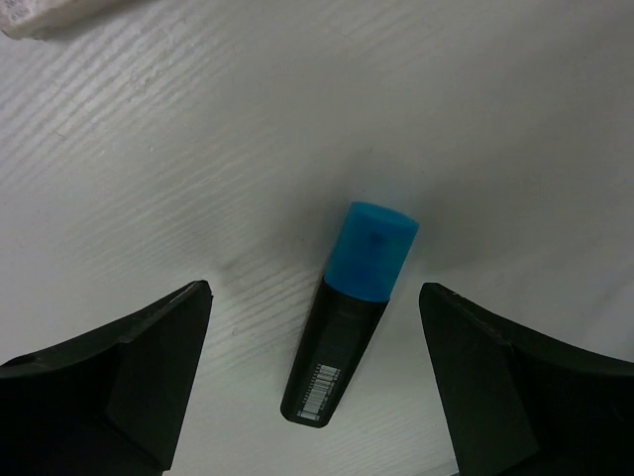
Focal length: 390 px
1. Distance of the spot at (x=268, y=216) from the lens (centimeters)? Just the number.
14.9
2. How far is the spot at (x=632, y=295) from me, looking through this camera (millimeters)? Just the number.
159
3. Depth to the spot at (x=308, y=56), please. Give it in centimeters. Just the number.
12.8
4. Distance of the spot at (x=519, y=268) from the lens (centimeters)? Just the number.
15.6
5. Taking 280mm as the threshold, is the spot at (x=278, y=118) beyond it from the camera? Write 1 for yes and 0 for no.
0
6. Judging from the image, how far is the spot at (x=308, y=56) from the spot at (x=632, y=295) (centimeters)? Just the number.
16.1
